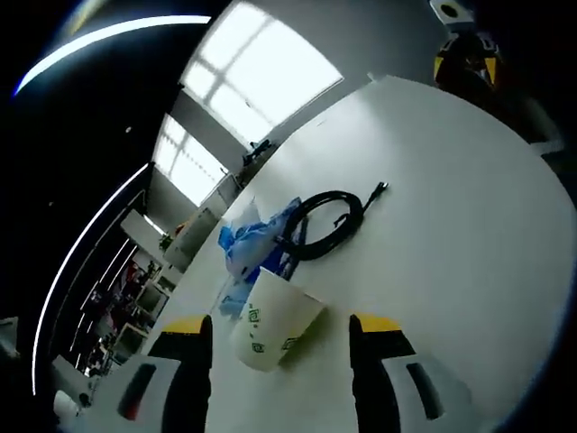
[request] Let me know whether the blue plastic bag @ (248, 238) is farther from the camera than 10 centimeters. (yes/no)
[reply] Yes.
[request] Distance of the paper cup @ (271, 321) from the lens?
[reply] About 13.8 centimeters.
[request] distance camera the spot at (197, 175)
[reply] About 373.4 centimeters.
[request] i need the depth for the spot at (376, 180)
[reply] About 25.7 centimeters.
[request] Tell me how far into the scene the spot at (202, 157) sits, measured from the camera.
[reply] About 333.6 centimeters.
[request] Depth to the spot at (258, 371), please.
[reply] About 16.3 centimeters.
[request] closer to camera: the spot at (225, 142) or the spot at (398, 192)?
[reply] The spot at (398, 192).
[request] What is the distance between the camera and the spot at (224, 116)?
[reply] About 253.2 centimeters.
